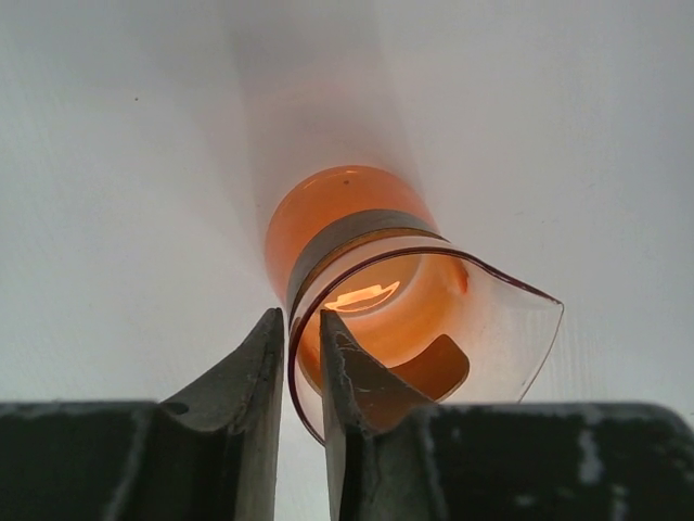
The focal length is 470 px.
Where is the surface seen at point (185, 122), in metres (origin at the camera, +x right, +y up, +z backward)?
(-0.081, 0.069, -0.227)

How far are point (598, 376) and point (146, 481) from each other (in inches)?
12.89

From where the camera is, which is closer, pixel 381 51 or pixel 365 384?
pixel 365 384

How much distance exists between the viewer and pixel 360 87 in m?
0.235

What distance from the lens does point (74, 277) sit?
9.46 inches

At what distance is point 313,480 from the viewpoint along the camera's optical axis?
300 millimetres

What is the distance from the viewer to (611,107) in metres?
0.256

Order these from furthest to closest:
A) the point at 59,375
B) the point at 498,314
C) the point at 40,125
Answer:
1. the point at 59,375
2. the point at 40,125
3. the point at 498,314

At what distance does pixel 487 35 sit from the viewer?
0.776 ft

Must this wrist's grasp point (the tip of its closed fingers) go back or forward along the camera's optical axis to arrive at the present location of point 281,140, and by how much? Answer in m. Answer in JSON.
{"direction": "forward", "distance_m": 0.088}

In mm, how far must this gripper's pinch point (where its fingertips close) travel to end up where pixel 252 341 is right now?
37

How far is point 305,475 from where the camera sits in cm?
29.8

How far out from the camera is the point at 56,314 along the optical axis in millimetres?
245

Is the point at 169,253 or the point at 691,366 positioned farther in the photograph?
the point at 691,366

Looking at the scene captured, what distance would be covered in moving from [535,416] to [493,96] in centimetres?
24.0

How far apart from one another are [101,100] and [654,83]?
282mm

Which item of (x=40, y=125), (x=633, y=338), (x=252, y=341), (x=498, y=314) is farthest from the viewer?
(x=633, y=338)

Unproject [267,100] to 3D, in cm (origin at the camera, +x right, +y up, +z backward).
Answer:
(-4.0, 8.0, -23.0)

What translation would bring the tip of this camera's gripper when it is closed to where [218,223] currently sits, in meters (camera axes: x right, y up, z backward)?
(-0.054, 0.038, -0.095)

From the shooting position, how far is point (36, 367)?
9.91 inches

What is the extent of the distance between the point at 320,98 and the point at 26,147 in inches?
5.89

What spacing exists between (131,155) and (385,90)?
133 millimetres

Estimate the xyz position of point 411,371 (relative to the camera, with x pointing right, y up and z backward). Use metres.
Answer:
(0.024, -0.042, -0.177)

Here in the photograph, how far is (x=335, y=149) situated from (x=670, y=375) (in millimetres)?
258

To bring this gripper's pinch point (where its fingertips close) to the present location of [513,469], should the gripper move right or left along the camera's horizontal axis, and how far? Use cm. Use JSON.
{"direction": "right", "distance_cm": 2.6}

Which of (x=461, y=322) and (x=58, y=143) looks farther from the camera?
(x=58, y=143)

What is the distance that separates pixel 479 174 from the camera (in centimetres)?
25.6
